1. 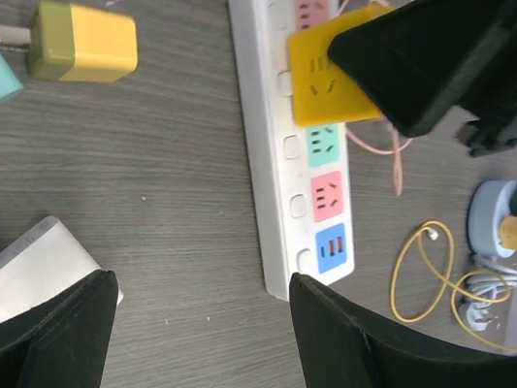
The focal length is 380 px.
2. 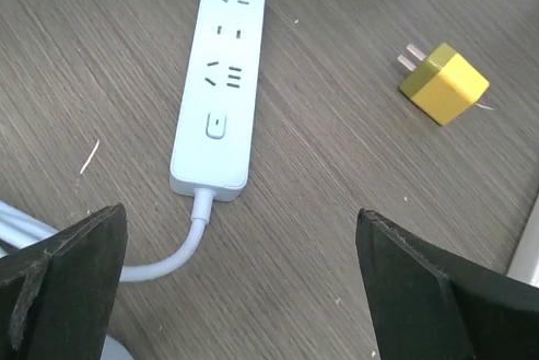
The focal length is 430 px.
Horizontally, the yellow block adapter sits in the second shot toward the right.
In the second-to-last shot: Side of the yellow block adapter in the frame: left.
